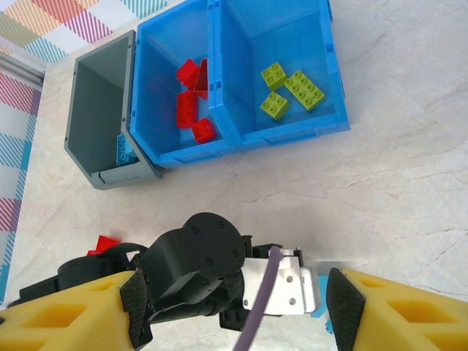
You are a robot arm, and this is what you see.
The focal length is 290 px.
> Which way should the end effector shift to line up with the small green brick at <306, 91>, left or right?
Looks like right.
> What's the depth of the small green brick at <306, 91> in this frame?
Estimated at 42.5 centimetres.
